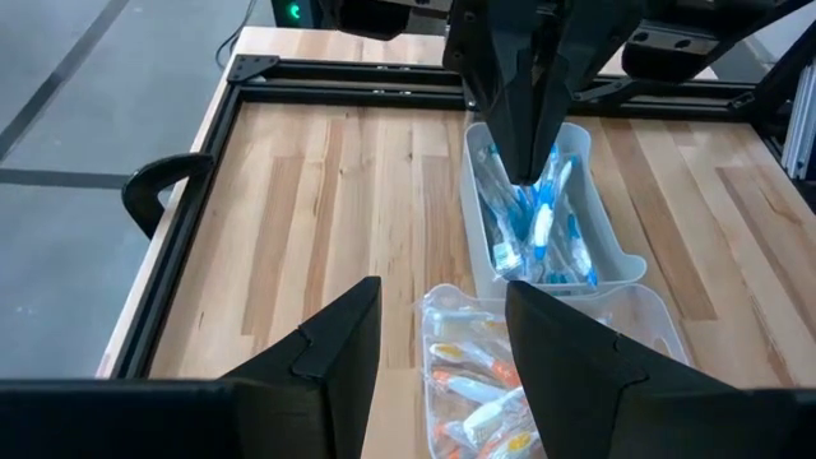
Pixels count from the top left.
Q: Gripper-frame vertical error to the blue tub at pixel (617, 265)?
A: Down: 10.4 centimeters
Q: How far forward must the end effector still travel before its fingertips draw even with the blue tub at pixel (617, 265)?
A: 25.6 centimeters
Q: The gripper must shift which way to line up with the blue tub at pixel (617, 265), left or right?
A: Right
